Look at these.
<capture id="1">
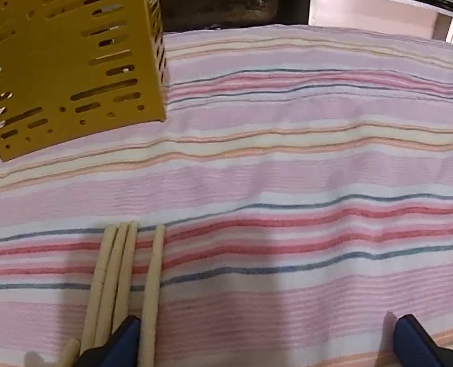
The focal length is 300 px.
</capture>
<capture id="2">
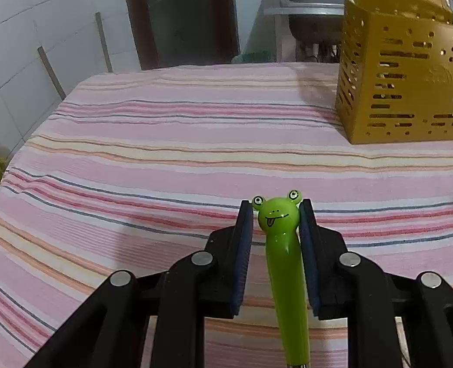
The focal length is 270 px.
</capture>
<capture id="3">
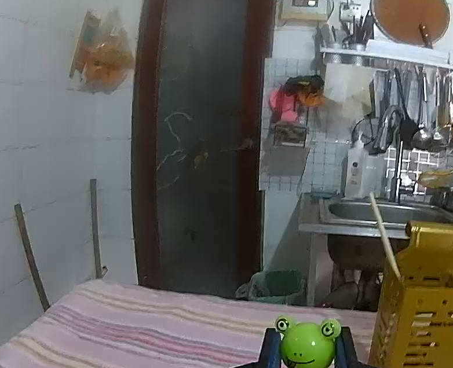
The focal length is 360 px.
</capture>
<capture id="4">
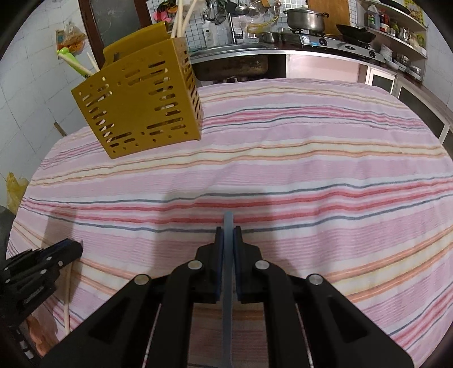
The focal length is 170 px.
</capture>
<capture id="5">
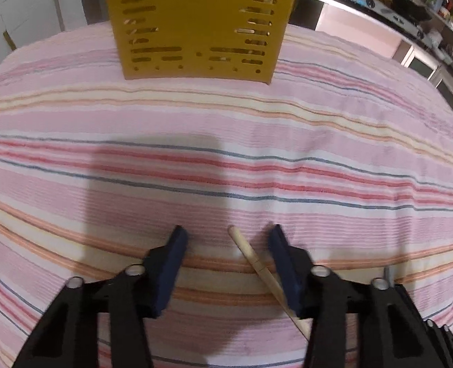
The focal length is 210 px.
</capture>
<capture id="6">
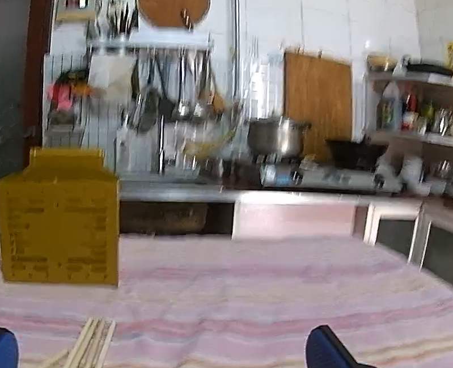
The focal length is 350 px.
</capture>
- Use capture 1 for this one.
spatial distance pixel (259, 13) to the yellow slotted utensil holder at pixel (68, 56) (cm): 89.8
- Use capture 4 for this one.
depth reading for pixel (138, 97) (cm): 16.3
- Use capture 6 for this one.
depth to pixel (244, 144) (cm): 176.6
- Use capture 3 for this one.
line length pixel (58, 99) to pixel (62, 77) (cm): 10.5
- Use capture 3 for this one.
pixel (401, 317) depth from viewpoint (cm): 24.7
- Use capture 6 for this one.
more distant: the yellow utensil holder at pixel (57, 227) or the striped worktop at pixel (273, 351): yellow utensil holder
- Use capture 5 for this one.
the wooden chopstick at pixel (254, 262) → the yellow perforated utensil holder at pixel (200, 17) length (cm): 18.4
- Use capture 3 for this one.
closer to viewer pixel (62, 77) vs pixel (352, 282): pixel (352, 282)
